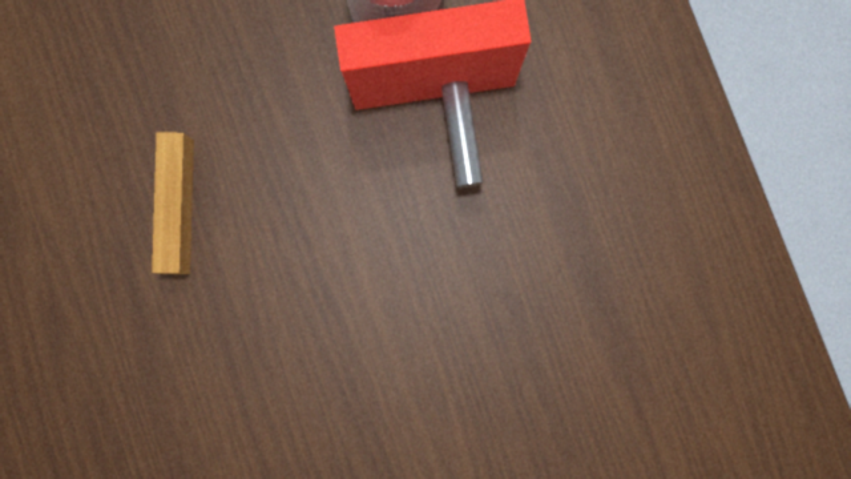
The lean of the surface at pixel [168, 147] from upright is 90°.
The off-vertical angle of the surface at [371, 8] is 0°.
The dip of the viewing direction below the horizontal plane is 85°.
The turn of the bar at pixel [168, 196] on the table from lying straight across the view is 90°.
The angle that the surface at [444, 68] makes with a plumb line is 0°.
